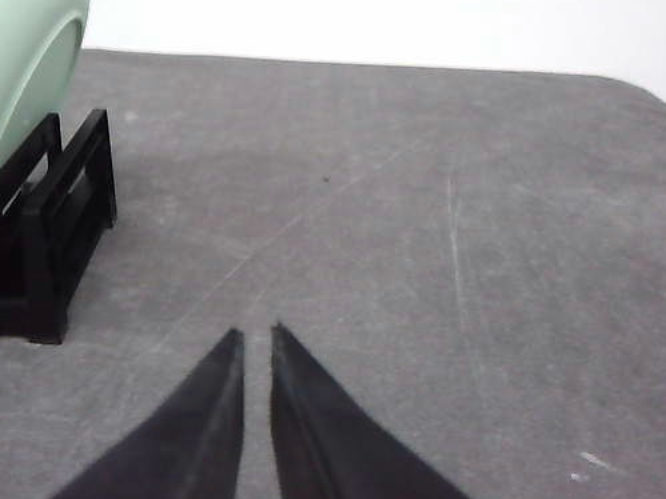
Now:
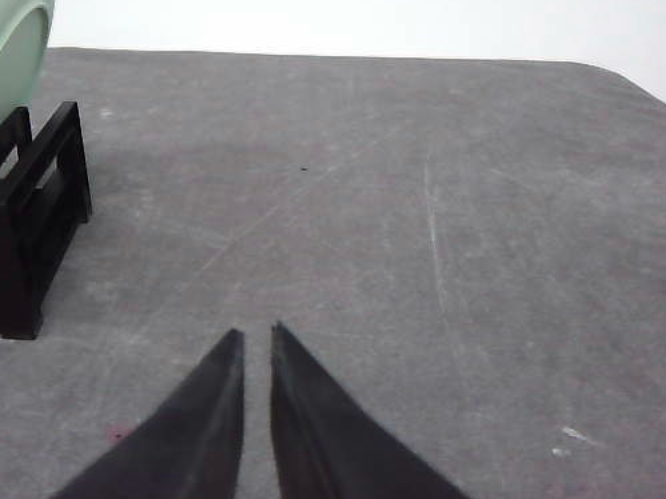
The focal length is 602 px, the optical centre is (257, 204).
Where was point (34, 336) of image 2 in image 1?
[59, 341]
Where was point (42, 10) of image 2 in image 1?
[77, 21]
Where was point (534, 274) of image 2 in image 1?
[556, 294]
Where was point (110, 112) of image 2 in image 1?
[134, 116]
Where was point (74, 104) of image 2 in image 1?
[103, 112]
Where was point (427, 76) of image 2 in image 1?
[451, 87]
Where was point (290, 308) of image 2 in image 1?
[310, 321]
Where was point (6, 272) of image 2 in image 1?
[35, 278]
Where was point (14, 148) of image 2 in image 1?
[44, 155]
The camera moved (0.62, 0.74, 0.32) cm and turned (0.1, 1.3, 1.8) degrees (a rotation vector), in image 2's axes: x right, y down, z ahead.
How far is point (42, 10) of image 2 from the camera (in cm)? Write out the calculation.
Match in image 1: (77, 21)
Lens distortion: small
With the camera's turn undone = (77, 21) rotated by (-0.1, -1.3, -1.8) degrees = (56, 27)
Parallax in y = 27 - 10 = 17 px
Pixels from centre = 27 - 204 = -177 px
Depth = (focal length · move down - pixels from centre · move ahead) / parallax = (602 · 0.74 - (-177) · 0.32) / 17 = (445.48 - (-56.64)) / 17 = 502.12 / 17 = 29.5 cm
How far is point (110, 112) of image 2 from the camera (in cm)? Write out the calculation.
Match in image 1: (134, 116)
Lens distortion: small
With the camera's turn undone = (134, 116) rotated by (-0.1, -1.3, -1.8) degrees = (117, 121)
Parallax in y = 121 - 112 = 9 px, too small to triangulate
Depth ≈ 53.8 cm
